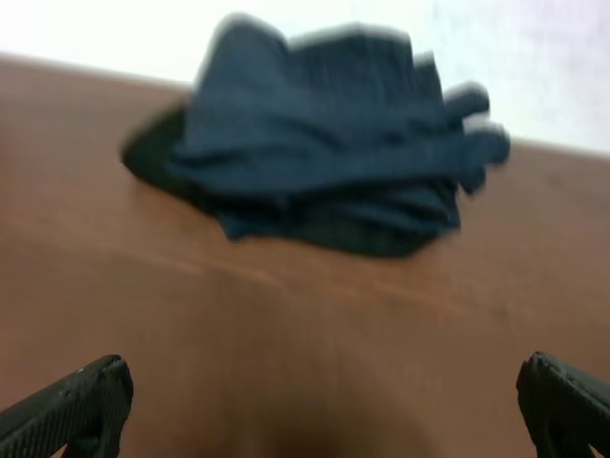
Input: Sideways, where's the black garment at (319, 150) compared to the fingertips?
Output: Left 0.5 centimeters.
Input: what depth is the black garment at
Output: 29.8 centimeters.
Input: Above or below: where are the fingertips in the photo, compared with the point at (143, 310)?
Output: Below.
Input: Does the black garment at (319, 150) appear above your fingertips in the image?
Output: Yes.
